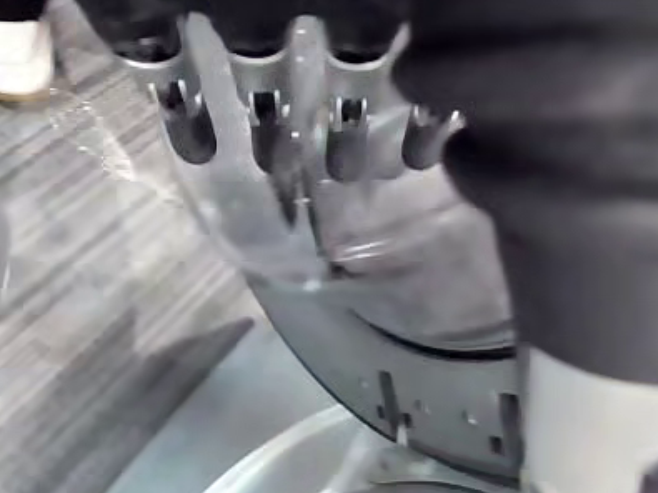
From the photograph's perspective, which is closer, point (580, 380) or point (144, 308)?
point (580, 380)

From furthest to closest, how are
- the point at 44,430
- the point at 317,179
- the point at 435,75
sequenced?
the point at 44,430 → the point at 317,179 → the point at 435,75

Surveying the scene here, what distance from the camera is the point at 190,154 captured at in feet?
0.573

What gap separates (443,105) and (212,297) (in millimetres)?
607

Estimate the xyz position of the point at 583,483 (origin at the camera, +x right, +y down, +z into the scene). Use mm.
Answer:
(51, 47, 100)

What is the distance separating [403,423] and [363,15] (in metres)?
0.284

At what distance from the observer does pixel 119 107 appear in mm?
603

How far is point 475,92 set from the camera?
6.0 centimetres

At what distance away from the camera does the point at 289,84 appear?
140mm

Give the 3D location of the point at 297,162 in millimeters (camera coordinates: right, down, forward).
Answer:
(-13, -33, 198)

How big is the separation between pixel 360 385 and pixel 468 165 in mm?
271

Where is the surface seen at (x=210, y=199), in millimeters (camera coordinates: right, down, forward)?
(-50, -20, 213)

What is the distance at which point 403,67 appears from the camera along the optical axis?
0.066 meters

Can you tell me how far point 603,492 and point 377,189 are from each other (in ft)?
0.432

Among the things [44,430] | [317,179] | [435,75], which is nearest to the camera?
[435,75]

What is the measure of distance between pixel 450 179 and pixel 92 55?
63.6 centimetres

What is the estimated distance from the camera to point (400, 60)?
67 mm

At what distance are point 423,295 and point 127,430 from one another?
482mm

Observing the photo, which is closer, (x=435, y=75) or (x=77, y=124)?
(x=435, y=75)

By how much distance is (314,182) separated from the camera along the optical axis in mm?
207

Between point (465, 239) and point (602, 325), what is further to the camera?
point (465, 239)

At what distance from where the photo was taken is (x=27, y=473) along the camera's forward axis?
0.527 m

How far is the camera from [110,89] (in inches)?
23.65
